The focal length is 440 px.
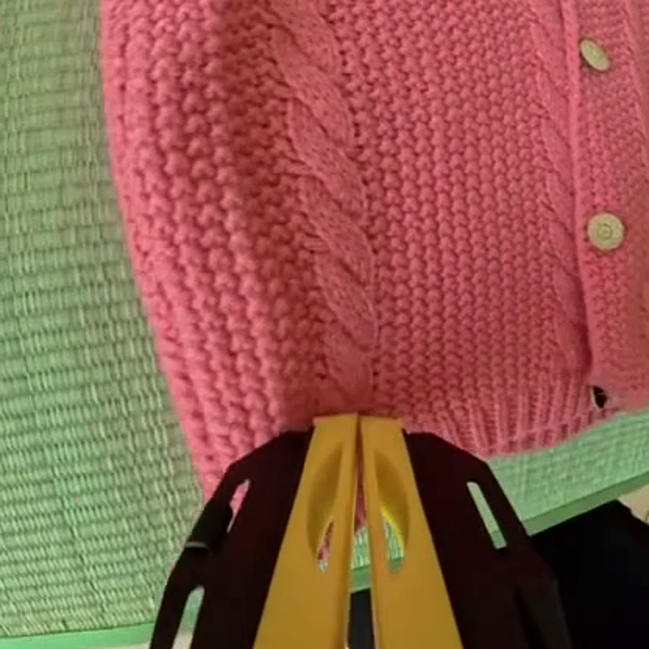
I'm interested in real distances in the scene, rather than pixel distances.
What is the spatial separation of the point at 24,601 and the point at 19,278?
12.9 centimetres

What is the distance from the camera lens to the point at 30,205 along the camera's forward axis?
12.1 cm

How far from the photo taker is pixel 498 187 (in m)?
0.167

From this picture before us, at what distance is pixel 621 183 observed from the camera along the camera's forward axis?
18.0 centimetres

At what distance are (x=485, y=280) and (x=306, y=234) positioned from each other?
7.8 cm

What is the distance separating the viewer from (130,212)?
0.394 feet

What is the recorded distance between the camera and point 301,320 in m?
0.141

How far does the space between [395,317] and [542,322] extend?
7.6cm

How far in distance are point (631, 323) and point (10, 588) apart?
31.5cm

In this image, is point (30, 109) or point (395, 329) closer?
point (30, 109)

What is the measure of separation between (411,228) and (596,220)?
9.7 cm

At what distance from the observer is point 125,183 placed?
0.384 feet

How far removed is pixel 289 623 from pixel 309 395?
0.087m

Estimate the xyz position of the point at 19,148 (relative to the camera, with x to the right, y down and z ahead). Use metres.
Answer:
(-0.093, -0.059, 0.116)

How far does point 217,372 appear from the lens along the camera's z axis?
0.133 m

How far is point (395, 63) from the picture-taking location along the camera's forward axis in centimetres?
14.4

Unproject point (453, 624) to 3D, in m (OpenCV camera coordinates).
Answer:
(0.021, 0.048, 0.059)

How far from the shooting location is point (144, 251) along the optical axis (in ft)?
0.405

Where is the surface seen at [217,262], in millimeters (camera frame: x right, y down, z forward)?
(-31, -18, 127)
